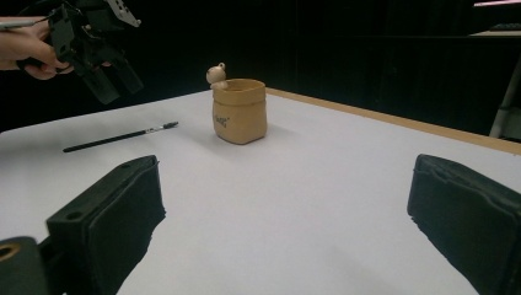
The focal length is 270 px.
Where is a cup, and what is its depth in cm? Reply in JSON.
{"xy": [240, 101], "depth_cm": 35.0}
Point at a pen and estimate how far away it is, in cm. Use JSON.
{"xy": [168, 125], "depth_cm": 45.7}
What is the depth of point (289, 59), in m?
1.249
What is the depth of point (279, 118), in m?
0.475
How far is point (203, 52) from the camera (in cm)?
88.9
